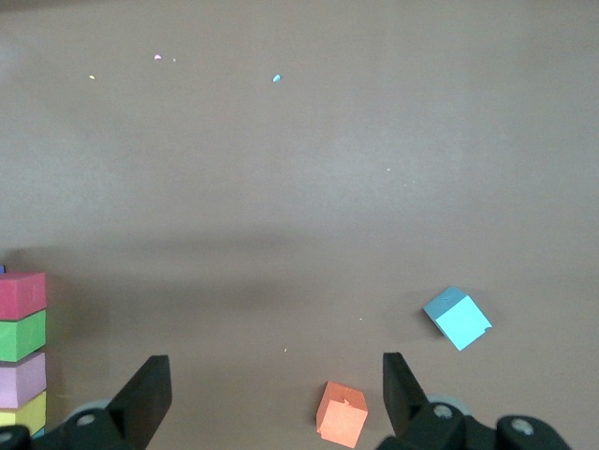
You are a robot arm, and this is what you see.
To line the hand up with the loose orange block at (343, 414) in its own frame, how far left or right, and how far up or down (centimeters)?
7.5 centimeters to the right, 25.9 centimeters down
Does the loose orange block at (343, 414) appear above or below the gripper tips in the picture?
Below
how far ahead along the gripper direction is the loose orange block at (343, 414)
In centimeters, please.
Around 33.9 centimeters
